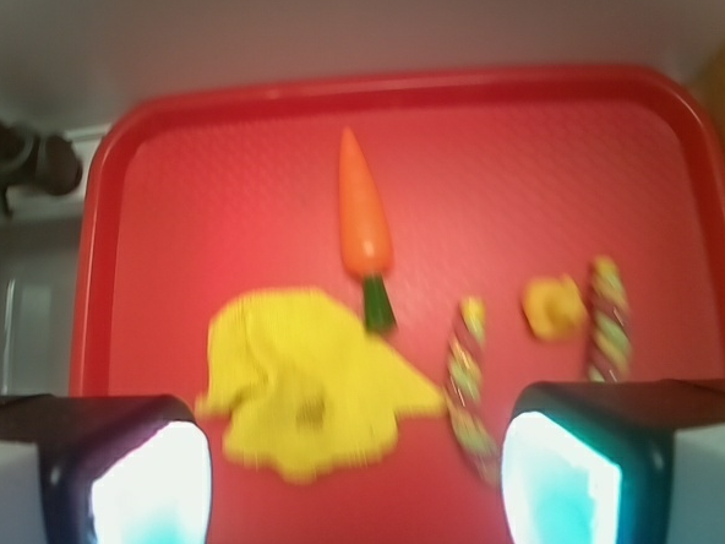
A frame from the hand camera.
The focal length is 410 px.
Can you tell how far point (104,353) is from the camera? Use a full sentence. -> From the lens, point (104,353) is about 9.9 inches away.
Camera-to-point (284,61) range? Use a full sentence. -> From the lens, point (284,61) is about 10.4 inches away.
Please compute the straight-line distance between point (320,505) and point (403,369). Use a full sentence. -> In the real scene, point (320,505) and point (403,369) are separated by 3.7 inches, point to point.
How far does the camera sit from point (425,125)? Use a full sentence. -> The camera is separated from point (425,125) by 11.0 inches.
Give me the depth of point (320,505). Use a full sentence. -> Measured from the camera, point (320,505) is 9.1 inches away.
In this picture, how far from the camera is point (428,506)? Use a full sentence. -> Point (428,506) is at a depth of 9.1 inches.
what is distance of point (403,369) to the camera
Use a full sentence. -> In this image, the depth of point (403,369) is roughly 9.6 inches.
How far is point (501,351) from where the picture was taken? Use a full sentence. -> Point (501,351) has a depth from the camera of 9.7 inches.
